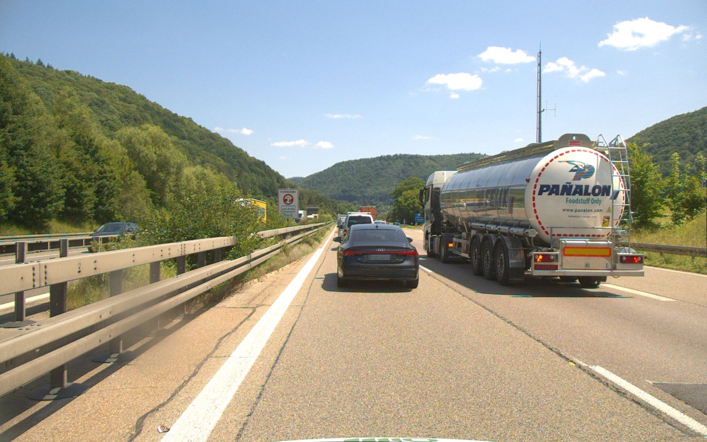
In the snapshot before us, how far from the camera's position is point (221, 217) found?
11812mm

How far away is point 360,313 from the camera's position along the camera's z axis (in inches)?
392

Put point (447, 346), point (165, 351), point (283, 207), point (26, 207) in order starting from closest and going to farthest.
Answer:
point (165, 351), point (447, 346), point (283, 207), point (26, 207)

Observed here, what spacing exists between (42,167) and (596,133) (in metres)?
43.2

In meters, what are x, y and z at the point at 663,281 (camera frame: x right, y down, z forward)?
(8.15, 1.63, 15.94)

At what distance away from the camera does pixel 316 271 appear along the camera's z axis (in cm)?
1802

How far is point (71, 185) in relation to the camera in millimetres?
52558

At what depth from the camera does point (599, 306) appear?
11.1 m

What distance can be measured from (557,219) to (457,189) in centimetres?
837

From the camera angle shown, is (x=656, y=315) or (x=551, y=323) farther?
(x=656, y=315)

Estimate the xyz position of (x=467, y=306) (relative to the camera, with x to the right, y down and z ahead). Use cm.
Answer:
(197, 155, 1086)

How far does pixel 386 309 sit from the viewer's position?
10.3 metres

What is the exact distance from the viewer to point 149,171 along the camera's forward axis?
79.5 meters

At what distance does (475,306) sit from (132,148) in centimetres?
7424

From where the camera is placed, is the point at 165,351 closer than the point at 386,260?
Yes

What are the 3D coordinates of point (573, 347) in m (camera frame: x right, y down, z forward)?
(2.64, 1.53, 7.32)

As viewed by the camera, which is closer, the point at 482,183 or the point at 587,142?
the point at 587,142

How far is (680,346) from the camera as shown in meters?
7.51

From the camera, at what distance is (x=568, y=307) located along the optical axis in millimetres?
10962

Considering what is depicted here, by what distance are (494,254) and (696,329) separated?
690 centimetres

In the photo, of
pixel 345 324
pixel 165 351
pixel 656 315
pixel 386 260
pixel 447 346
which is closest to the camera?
pixel 165 351

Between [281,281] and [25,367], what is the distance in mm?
11120

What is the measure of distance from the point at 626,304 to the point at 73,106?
62.7m
